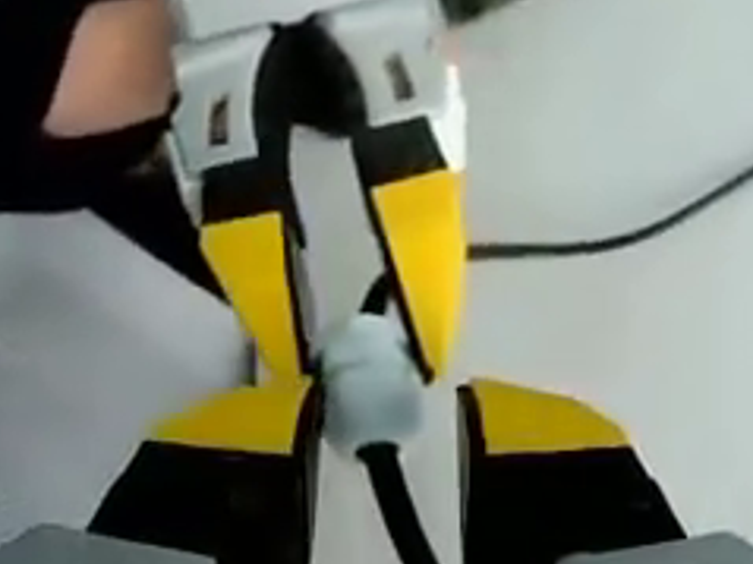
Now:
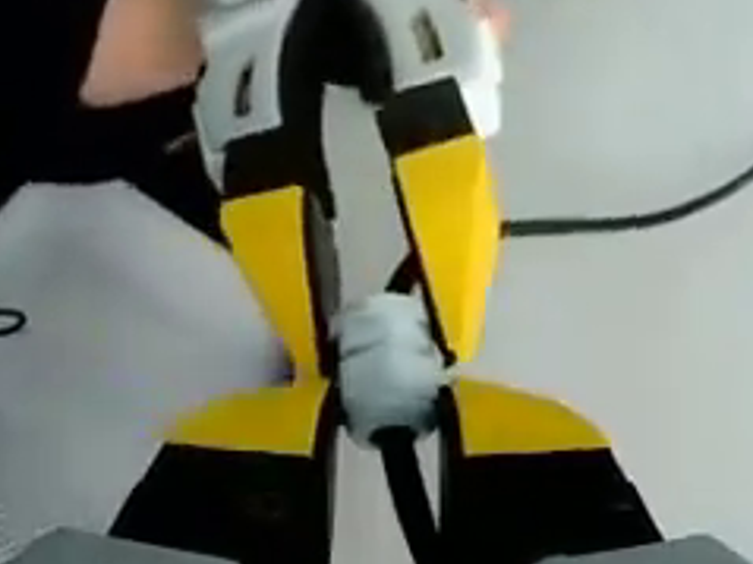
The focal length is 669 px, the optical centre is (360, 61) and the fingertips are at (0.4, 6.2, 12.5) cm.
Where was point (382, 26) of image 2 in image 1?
[355, 66]
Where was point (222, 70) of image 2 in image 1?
[196, 102]
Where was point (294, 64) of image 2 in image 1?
[266, 99]
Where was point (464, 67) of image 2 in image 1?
[435, 106]
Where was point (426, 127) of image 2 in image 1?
[401, 161]
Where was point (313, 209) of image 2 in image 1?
[289, 235]
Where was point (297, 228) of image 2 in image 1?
[278, 252]
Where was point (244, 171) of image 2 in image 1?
[220, 198]
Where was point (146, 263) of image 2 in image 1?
[110, 288]
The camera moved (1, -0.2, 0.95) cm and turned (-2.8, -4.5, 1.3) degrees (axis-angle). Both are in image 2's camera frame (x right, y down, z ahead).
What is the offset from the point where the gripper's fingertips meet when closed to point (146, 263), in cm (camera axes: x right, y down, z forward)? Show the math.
Match in image 1: (110, 288)
Lens distortion: too large to triangulate
Depth ≈ 35.7 cm
Right of the camera ≈ -12.3 cm
Down from the camera ≈ 11.5 cm
From the fingertips = (right, down, depth) - fingertips = (-12.3, 11.5, 35.7) - (0.4, 6.2, 12.5) = (-12.7, 5.3, 23.2) cm
Between the fingers? no
